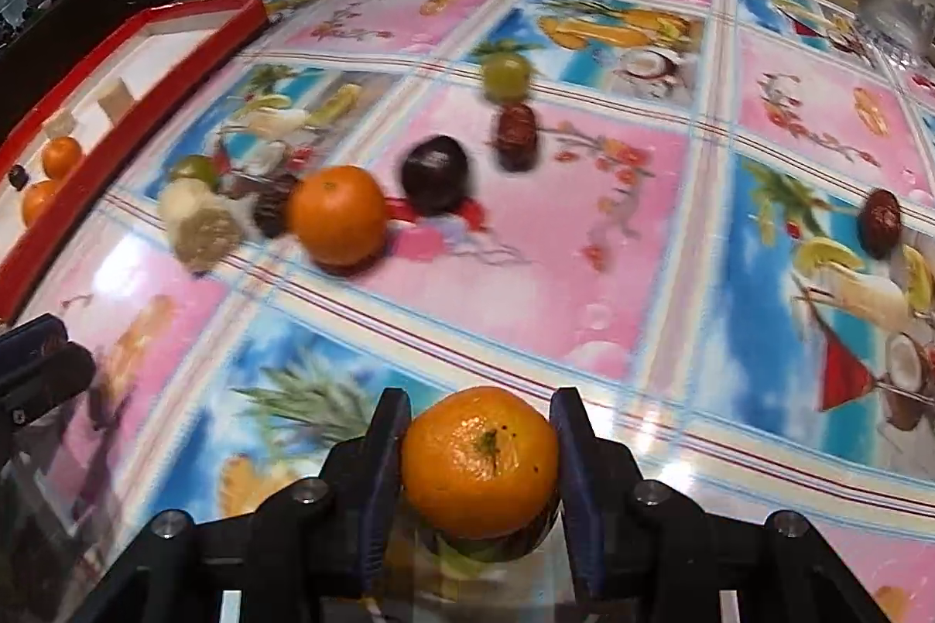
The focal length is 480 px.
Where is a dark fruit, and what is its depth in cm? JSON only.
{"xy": [436, 166], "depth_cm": 16.9}
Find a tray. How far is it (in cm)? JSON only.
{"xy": [162, 50], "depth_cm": 32.7}
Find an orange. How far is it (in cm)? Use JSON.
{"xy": [480, 459], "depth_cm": 8.9}
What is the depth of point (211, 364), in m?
0.156
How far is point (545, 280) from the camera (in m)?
0.162
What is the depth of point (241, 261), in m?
0.181
